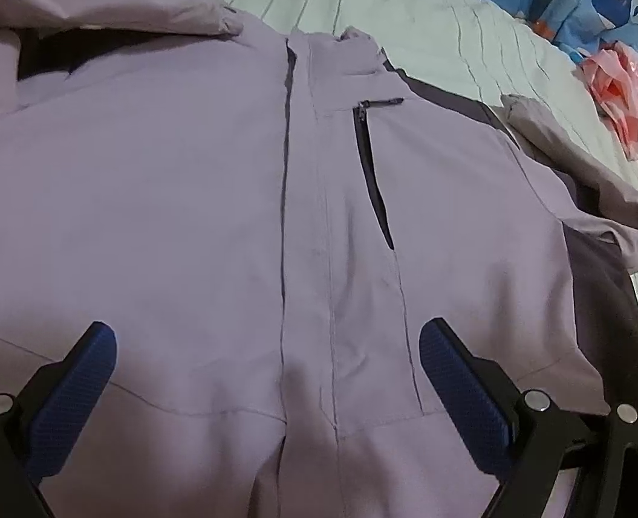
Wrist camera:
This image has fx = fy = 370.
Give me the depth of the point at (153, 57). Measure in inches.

Approx. 10.1 inches.

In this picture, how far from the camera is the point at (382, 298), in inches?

Approx. 8.5 inches.

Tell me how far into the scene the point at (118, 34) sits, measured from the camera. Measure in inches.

Approx. 10.1 inches.

